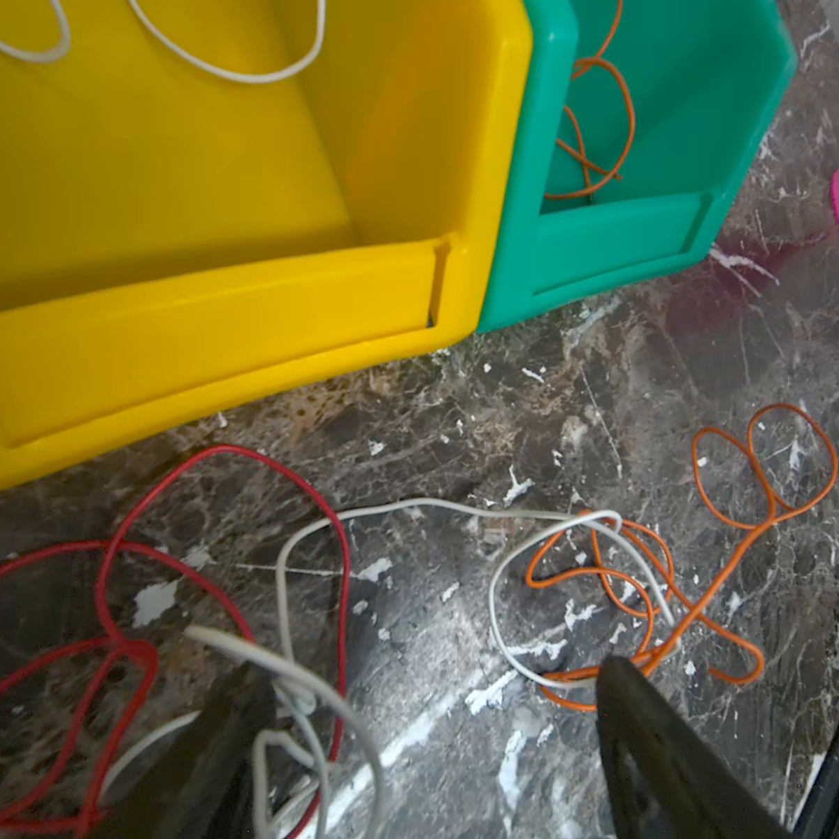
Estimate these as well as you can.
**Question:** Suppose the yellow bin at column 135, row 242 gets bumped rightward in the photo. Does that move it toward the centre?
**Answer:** yes

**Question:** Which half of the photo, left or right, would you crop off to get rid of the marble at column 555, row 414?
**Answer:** right

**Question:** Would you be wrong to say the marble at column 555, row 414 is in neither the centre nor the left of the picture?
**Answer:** no

